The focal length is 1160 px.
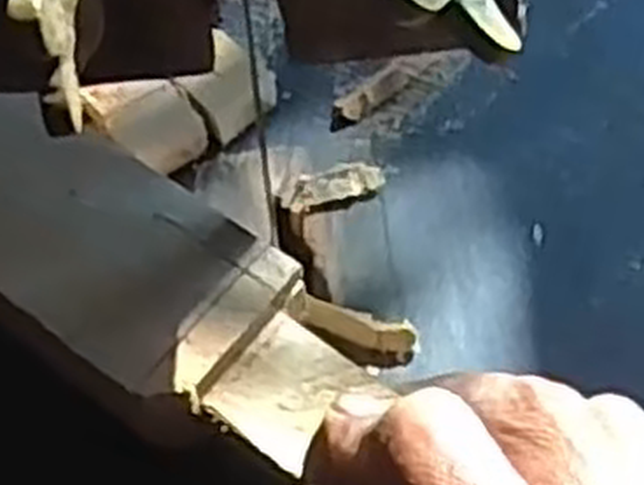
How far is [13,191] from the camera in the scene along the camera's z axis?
29.8 cm

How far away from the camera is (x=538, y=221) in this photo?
0.324 m

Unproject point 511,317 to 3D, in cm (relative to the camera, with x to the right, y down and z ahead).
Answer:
(5.0, 1.9, 30.9)

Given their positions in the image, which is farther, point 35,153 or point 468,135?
point 468,135

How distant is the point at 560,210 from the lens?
32.6 cm

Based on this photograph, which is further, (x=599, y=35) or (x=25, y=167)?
(x=599, y=35)

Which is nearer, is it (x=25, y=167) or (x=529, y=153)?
(x=25, y=167)

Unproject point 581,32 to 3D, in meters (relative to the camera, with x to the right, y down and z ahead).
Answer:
(0.080, -0.065, 0.359)

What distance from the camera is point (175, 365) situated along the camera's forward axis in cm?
27.0

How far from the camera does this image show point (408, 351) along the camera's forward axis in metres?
0.303

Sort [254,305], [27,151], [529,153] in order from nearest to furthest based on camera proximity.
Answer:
[254,305], [27,151], [529,153]

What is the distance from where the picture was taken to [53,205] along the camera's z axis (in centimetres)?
29.6

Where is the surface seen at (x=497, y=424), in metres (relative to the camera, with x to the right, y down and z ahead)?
(0.036, 0.037, 0.241)

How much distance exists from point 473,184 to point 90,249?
0.111m

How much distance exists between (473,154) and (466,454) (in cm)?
13.6

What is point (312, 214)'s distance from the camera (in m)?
0.329

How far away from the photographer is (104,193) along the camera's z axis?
0.296 meters

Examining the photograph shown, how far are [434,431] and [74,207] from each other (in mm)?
121

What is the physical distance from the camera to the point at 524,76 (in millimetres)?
351

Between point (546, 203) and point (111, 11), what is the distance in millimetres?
176

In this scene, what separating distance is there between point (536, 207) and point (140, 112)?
0.116 metres

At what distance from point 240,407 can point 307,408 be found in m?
0.015

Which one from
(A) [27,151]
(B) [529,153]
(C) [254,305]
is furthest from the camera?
(B) [529,153]
